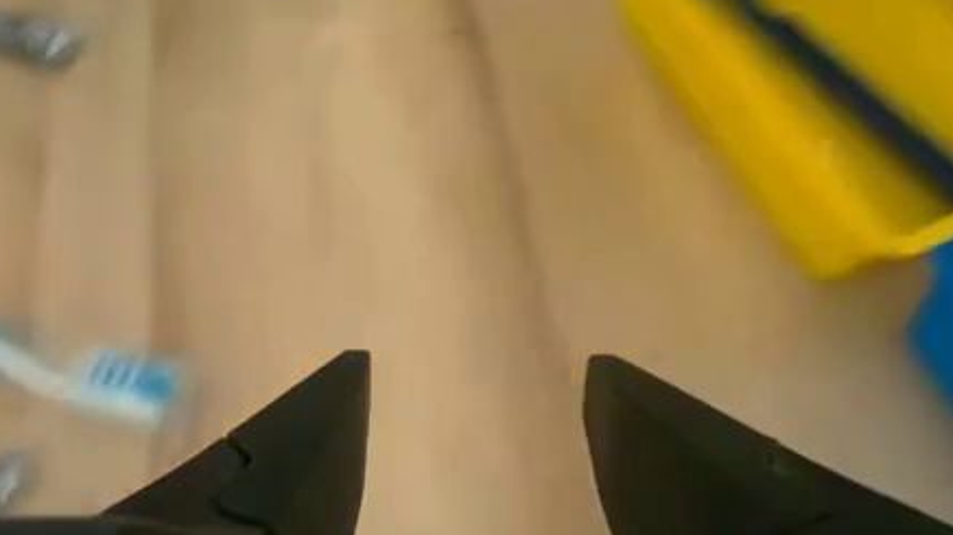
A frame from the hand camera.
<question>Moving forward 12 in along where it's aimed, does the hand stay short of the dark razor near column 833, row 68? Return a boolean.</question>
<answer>False</answer>
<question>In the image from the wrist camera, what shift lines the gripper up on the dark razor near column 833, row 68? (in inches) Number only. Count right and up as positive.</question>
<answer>+4.9, +1.3</answer>
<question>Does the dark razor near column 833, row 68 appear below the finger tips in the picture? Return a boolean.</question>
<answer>False</answer>
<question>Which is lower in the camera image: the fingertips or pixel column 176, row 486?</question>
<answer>Pixel column 176, row 486</answer>
